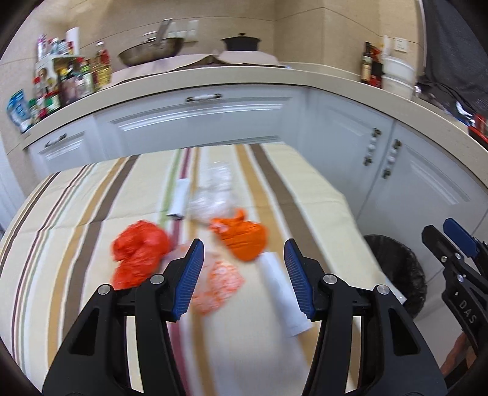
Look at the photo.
Question: Hey, quick question: would the orange wrapper be narrow enough for the gripper if the fingers open to 0.03 metres? Reply YES or NO.
Answer: NO

Question: Which way, left or right, should the red crumpled bag at (x=138, y=252) be dragged across the image to reach the white roll?
Answer: right

Question: Compared to the orange wrapper, does the red crumpled bag at (x=138, y=252) lie to the left or the right in this wrist-camera image?
Answer: left

Question: Which way, left or right, should the white roll be dragged across the image to reach the small white tube?
Answer: left

Question: In camera depth, does carrying the small white tube to the printed orange-white packet take it farther from the lens or closer to the lens?
Answer: closer

Question: compared to the small white tube, is the white roll farther from or closer to the camera?
Answer: closer

Question: left or right: which way does the red crumpled bag at (x=138, y=252) go to reach the printed orange-white packet?
Answer: right

Question: Is the small white tube down or up from the printed orange-white packet, going by the image?
Answer: up

